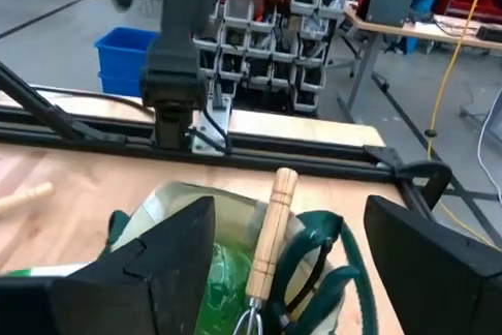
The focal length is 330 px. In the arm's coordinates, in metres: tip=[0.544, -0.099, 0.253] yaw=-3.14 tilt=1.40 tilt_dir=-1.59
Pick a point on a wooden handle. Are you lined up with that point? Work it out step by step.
Wooden handle: pixel (273, 229)
Where the gripper would land, going straight down: below the picture
Error right in the picture ≈ 0.015 m
Error up in the picture ≈ 0.092 m
Picture right, in the arm's axes = (cos(yaw), sin(yaw)) = (cos(-3.14), sin(-3.14)) = (-1.000, -0.002)
Picture up, in the arm's axes = (-sin(yaw), cos(yaw)) = (0.002, -1.000)
Move = error right · picture right + error up · picture up = 0.015 · (-1.000, -0.002) + 0.092 · (0.002, -1.000) = (-0.015, -0.092) m
Goal = tip + move = (0.544, -0.099) + (-0.015, -0.092) = (0.529, -0.191) m
Length of the move = √((-0.015)² + (-0.092)²) = 0.093 m
Lined up (within 0.02 m)? 0.093 ≥ 0.02, so no
